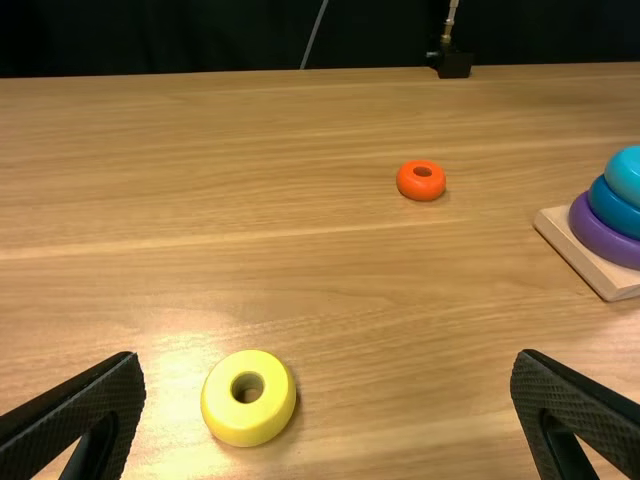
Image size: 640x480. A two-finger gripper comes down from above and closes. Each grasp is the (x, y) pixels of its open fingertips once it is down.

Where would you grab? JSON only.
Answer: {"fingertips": [[182, 427], [312, 384]]}

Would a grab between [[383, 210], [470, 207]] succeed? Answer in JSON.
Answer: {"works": false, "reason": "misses"}

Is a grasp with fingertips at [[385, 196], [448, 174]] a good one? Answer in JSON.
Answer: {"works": true}

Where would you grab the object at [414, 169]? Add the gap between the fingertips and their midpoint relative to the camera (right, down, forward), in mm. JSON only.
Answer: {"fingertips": [[384, 179], [454, 193]], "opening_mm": 64, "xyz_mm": [86, -47, 354]}

